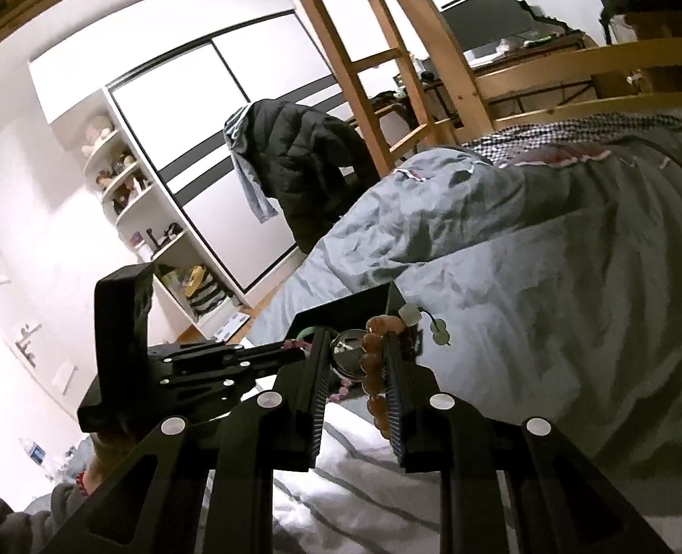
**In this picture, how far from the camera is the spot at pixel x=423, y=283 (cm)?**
45.9cm.

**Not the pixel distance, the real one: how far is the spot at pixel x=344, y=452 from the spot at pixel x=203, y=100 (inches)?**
93.9in.

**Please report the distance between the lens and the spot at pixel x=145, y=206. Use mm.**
2012mm.

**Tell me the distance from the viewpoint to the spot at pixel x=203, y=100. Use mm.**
1899mm.

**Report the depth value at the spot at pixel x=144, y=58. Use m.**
1.601m.

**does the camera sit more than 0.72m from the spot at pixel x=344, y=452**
No.

